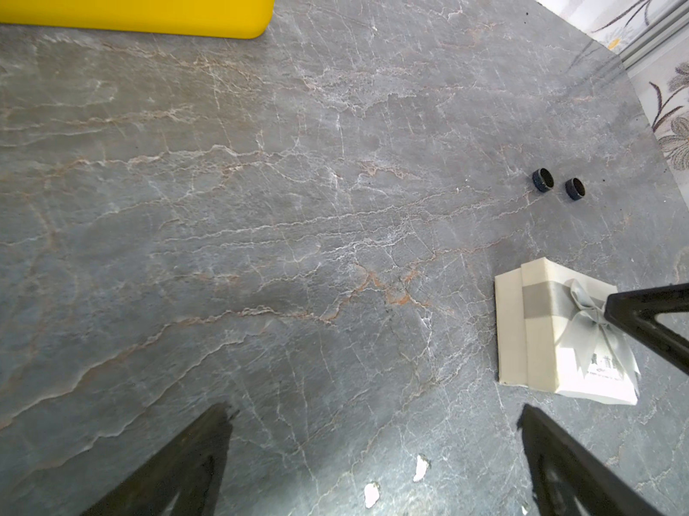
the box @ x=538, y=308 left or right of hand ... right
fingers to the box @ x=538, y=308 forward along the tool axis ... 82mm
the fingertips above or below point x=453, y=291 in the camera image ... below
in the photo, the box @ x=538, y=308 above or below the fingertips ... above
